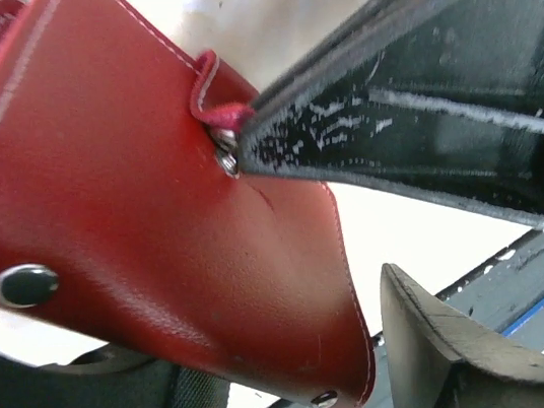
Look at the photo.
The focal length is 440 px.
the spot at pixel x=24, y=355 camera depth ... 13 cm
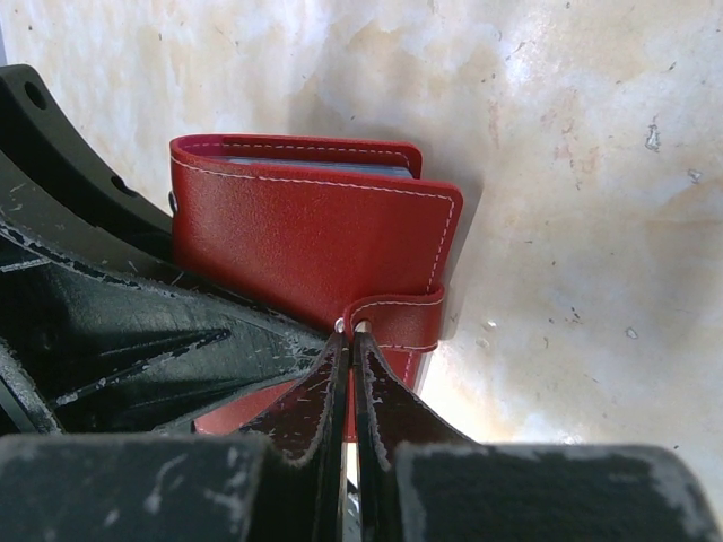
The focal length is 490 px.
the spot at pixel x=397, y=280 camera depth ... 14 cm
